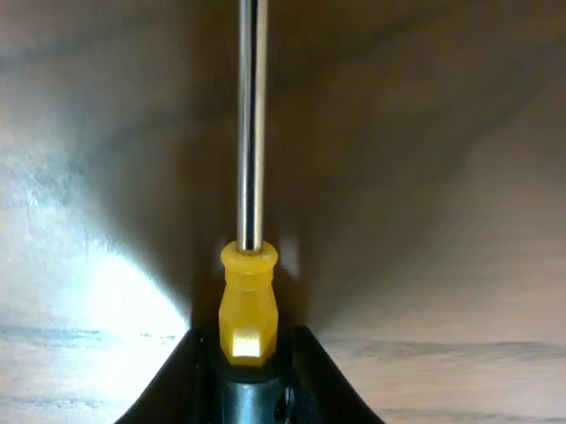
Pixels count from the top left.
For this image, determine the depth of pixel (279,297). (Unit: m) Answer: About 0.092 m.
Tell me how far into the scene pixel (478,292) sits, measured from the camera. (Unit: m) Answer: About 0.098 m.
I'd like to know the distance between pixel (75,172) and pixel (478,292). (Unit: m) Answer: About 0.092 m.
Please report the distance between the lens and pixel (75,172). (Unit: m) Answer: About 0.073 m.
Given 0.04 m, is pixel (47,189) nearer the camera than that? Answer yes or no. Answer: No.
